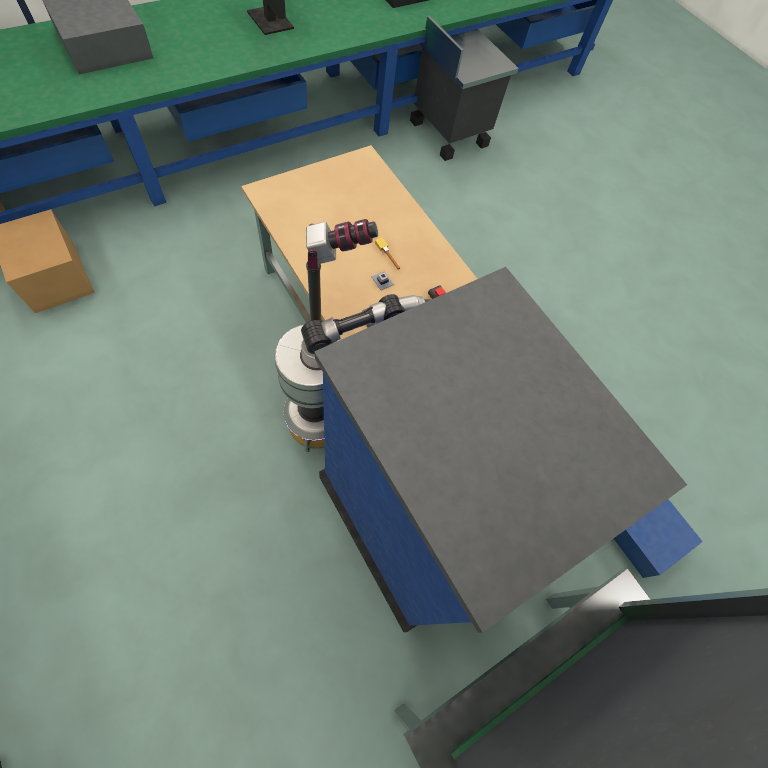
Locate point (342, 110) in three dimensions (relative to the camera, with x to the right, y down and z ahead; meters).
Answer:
(-0.397, -2.615, 4.717)

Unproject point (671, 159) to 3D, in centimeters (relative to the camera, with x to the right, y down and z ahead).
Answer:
(284.6, -222.2, 488.4)

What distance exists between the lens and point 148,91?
3.29 m

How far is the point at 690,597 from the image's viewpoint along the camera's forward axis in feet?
5.73

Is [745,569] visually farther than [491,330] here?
Yes

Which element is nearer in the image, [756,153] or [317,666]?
[317,666]

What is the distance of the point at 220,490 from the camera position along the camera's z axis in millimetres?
3020

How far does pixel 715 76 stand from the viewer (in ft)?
18.47

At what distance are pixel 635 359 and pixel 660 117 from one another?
10.251 feet

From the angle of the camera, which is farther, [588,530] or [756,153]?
[756,153]

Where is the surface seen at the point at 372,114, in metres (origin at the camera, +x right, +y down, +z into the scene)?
(-0.102, -2.398, 4.390)

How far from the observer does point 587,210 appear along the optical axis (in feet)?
14.57

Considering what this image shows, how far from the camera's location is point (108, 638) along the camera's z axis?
261.9 centimetres

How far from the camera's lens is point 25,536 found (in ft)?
9.18

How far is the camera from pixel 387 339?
1740mm

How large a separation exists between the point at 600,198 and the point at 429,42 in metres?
2.01

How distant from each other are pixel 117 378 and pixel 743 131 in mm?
6456

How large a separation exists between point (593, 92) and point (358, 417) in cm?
539.2

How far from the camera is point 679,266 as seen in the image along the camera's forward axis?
424.6 cm

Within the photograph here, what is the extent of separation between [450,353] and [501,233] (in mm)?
2842

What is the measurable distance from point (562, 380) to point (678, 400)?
2.45 m

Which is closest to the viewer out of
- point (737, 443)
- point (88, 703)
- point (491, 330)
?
point (491, 330)

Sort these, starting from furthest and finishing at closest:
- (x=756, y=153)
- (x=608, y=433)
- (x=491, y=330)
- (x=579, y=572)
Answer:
(x=756, y=153), (x=579, y=572), (x=491, y=330), (x=608, y=433)
